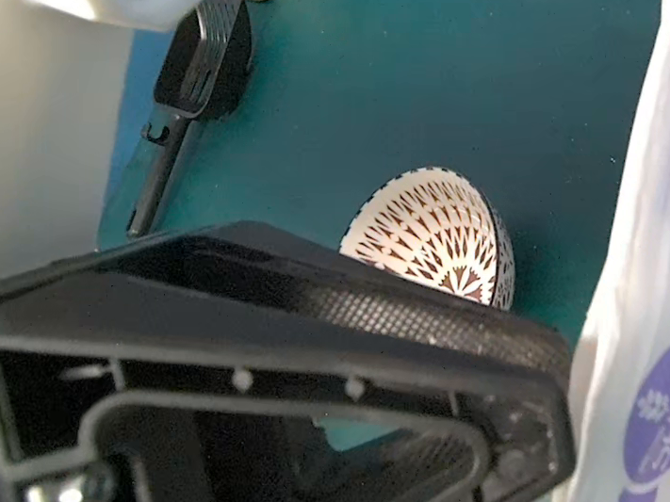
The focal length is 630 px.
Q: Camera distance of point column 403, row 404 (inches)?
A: 4.1 in.
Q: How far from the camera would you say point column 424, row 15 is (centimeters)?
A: 46.6 cm.
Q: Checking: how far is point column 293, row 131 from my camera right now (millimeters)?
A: 545 mm.
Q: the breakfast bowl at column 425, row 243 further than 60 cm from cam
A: Nope.
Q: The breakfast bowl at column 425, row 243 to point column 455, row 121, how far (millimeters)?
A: 95 mm.
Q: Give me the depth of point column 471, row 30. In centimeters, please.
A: 42.7 cm.
